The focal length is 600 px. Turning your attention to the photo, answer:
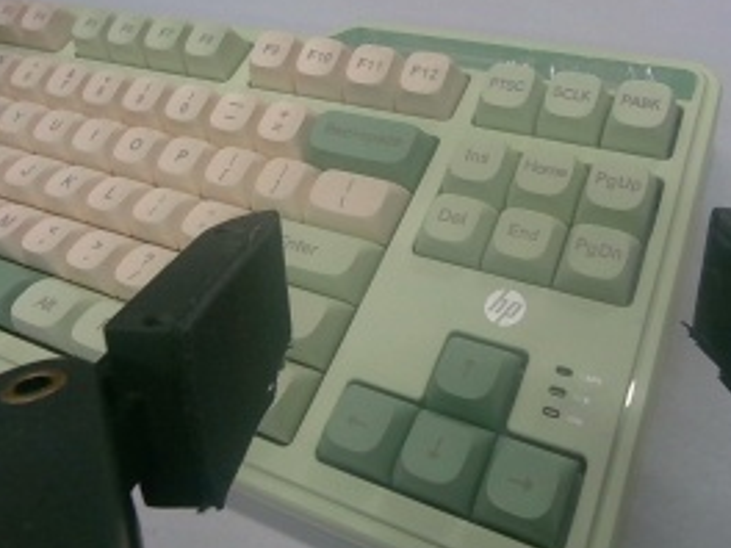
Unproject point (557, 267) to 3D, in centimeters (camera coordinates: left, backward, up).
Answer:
(-4.8, -14.4, 0.2)

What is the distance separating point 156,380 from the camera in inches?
2.89

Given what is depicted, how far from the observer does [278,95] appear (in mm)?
204

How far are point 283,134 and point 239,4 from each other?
5.96 inches

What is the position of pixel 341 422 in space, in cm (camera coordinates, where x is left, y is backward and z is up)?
(0.5, -13.6, -3.2)

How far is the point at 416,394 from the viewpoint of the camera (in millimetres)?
140

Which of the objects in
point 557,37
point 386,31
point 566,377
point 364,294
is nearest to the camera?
point 566,377

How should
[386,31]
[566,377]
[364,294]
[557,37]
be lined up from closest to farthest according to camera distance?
[566,377] < [364,294] < [386,31] < [557,37]

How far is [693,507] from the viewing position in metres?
0.13

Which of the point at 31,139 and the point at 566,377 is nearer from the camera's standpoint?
the point at 566,377

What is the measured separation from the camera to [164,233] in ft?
0.60

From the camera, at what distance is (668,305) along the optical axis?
13.4cm

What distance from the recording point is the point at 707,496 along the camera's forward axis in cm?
13.3

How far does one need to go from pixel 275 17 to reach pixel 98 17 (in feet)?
0.26

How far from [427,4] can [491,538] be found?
8.93 inches

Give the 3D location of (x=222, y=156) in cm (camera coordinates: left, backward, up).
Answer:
(4.3, -19.0, 3.6)

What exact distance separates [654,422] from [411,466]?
67 millimetres

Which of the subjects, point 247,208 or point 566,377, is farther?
point 247,208

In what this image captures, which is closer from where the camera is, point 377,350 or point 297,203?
point 377,350

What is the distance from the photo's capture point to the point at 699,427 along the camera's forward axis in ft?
0.47

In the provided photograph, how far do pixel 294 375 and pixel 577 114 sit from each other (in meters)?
0.10

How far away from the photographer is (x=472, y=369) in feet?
0.44
